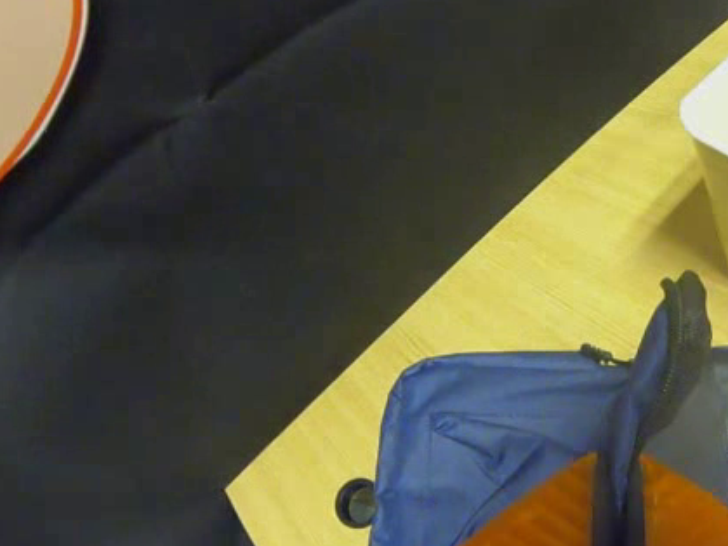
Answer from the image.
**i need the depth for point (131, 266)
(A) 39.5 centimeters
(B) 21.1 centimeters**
(A)

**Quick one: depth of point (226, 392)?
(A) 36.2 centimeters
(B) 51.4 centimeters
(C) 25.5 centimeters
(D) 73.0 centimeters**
(B)

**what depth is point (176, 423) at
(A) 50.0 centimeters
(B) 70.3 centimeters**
(A)

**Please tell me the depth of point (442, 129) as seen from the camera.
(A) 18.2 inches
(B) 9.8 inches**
(A)

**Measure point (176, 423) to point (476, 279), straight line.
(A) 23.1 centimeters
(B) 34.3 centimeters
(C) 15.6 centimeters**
(B)

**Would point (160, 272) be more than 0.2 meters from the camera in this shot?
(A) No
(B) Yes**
(B)

